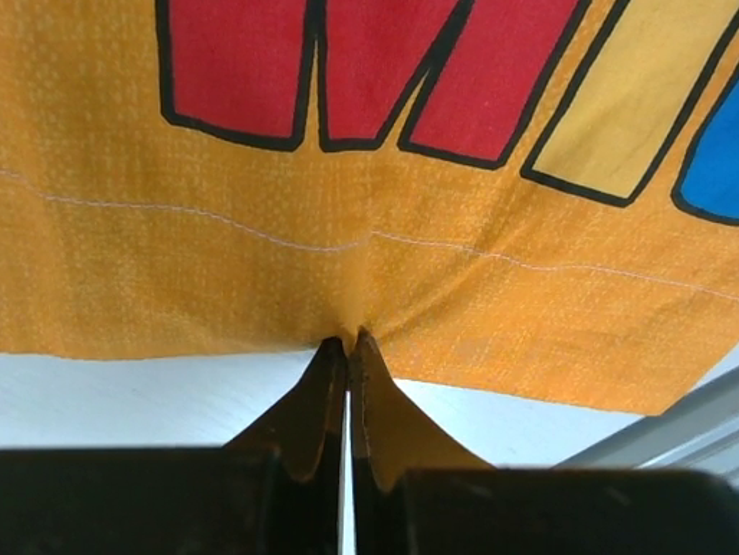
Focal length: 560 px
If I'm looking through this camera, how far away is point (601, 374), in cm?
16.7 centimetres

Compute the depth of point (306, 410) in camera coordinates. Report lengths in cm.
9.3 centimetres

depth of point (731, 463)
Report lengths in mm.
228 millimetres

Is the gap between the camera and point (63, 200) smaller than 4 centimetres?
Nope

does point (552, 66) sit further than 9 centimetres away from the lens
Yep

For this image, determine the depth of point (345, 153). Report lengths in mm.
110 millimetres

